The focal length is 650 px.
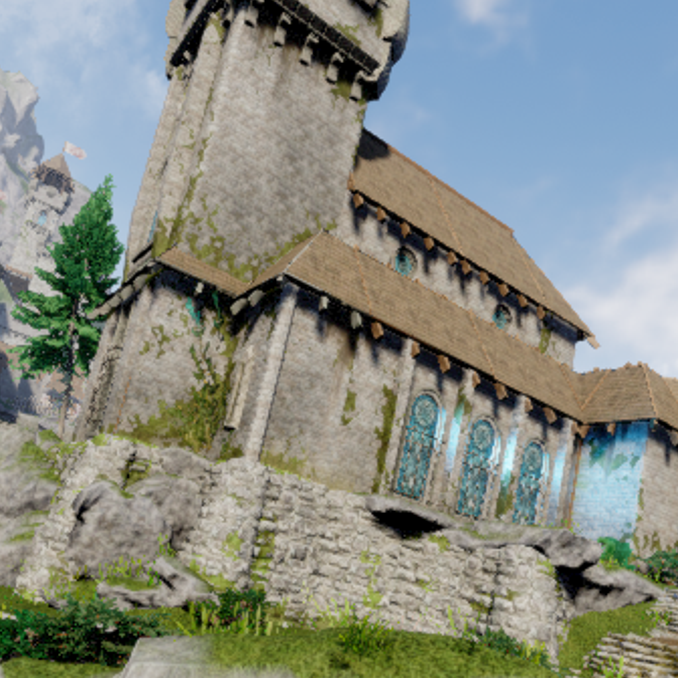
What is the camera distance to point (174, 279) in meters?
21.6

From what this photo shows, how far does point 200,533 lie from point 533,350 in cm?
1824

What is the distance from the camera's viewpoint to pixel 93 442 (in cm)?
1872

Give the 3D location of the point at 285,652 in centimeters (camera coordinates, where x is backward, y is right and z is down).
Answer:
(-791, -70, 414)

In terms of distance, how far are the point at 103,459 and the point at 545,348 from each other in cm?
2215

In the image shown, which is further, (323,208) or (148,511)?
(323,208)

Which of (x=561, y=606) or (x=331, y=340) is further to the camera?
(x=331, y=340)

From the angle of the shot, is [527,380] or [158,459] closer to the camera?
[158,459]

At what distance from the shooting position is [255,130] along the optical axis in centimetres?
2460

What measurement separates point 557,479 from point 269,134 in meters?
17.3

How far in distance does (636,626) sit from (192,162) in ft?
68.7

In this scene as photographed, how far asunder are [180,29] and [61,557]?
2336cm

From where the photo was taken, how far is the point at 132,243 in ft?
84.3

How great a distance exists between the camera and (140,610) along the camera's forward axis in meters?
14.5

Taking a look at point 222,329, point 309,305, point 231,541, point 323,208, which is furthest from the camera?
point 323,208

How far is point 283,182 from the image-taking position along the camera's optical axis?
81.8 feet

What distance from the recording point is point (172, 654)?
7941mm

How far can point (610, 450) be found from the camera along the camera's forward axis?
26405mm

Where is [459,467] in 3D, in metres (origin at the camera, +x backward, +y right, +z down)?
(-22.94, 4.24, 4.66)

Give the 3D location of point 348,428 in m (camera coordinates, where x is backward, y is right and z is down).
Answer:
(-20.91, 0.26, 3.00)

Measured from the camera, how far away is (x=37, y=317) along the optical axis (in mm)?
29261

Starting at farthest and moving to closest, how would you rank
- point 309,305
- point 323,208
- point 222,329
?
point 323,208
point 222,329
point 309,305

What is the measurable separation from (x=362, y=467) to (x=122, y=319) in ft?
34.5
